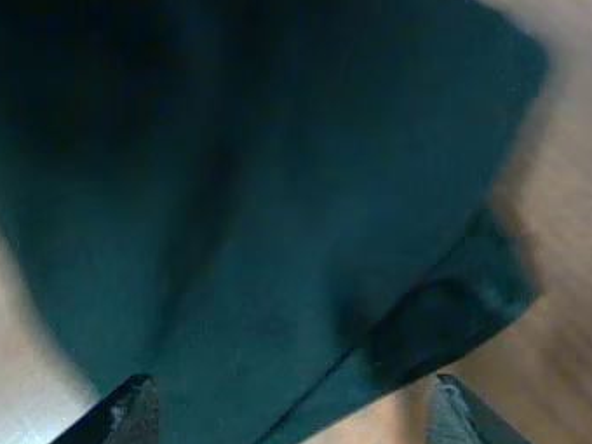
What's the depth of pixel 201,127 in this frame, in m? 0.218 meters.
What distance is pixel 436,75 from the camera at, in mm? 217 millimeters.
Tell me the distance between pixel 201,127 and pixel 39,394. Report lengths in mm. 111 millimeters.
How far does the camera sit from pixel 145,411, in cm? 8.8 centimeters.
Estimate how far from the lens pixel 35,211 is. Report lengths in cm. 21.3 centimeters.
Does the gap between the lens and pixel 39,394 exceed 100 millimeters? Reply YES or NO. YES.
